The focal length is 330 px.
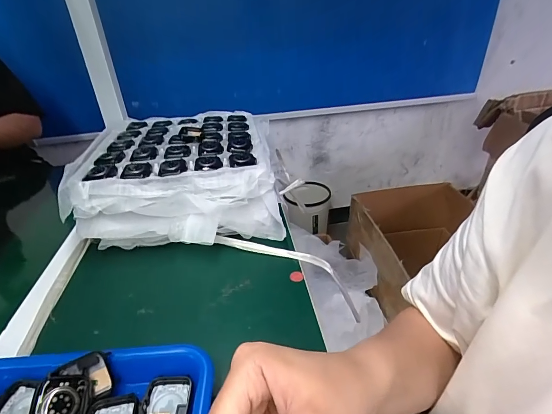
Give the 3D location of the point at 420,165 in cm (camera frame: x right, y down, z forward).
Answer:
(60.6, -17.2, 136.3)

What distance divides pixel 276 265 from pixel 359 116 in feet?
2.763

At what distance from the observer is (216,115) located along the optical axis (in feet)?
2.016

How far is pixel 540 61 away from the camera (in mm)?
1161

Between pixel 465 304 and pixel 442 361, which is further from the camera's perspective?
pixel 442 361

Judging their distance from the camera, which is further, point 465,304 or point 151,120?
point 151,120

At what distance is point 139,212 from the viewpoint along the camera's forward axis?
0.433m

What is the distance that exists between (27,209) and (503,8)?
70.96 inches

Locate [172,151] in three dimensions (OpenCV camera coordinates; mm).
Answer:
(-154, -83, 488)

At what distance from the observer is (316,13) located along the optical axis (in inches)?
25.52

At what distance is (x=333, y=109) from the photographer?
1037 millimetres

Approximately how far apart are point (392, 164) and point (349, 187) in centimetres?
19.5

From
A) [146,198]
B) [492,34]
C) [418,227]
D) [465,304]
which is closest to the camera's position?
[465,304]

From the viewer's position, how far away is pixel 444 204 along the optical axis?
3.304 ft

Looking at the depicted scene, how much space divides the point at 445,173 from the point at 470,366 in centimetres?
137.1

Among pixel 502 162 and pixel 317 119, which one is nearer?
pixel 502 162

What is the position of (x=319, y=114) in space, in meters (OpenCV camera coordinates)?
(0.139, -0.300, 1.055)

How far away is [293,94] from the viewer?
949 millimetres

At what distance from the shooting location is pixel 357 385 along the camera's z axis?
183 millimetres

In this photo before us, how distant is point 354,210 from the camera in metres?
0.979

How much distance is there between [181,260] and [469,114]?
52.52 inches

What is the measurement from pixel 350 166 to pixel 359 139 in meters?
0.119

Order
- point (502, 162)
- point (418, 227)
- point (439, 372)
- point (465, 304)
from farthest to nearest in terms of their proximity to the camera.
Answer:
point (418, 227) → point (439, 372) → point (465, 304) → point (502, 162)
